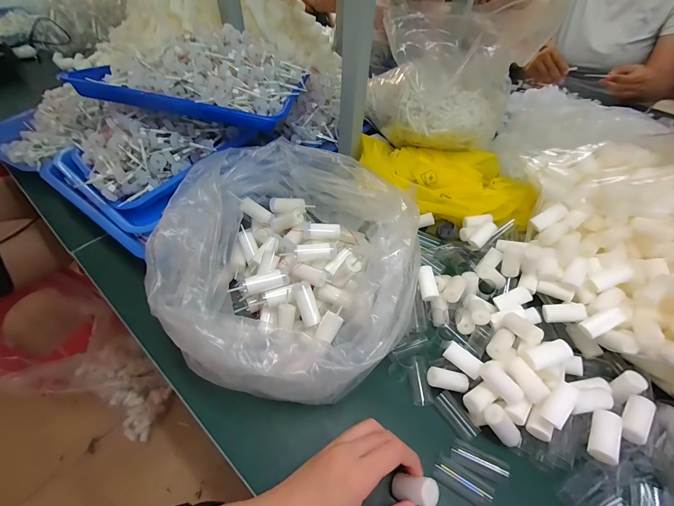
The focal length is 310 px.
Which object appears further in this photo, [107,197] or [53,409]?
[53,409]

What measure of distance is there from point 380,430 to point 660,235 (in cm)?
41.1

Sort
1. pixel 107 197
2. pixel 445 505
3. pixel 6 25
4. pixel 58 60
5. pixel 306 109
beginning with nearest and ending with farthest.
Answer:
pixel 445 505, pixel 107 197, pixel 306 109, pixel 58 60, pixel 6 25

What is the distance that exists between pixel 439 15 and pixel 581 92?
0.452m

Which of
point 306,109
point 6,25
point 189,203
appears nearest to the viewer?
point 189,203

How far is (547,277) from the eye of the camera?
390mm

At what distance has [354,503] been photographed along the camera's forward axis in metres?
0.238

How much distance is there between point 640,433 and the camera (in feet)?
0.916

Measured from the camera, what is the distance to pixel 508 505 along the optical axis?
28.7 centimetres

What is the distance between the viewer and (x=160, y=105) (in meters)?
0.466

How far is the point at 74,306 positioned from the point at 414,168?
122.2 centimetres

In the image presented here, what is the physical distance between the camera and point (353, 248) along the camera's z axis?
0.395 m

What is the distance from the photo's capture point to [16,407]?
130.4 centimetres

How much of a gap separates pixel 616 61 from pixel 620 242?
2.842 feet

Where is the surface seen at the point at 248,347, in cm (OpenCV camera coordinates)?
(-7.9, 8.4, 27.5)

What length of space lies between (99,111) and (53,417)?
1476 millimetres

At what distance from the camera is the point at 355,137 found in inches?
21.10

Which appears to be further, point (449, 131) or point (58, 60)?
point (58, 60)

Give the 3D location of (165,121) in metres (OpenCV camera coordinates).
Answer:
(-0.272, -0.209, 0.488)

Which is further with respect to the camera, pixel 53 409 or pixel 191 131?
pixel 53 409

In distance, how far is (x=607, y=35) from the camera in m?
0.973

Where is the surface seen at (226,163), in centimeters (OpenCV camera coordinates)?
(-14.8, -12.0, 41.3)
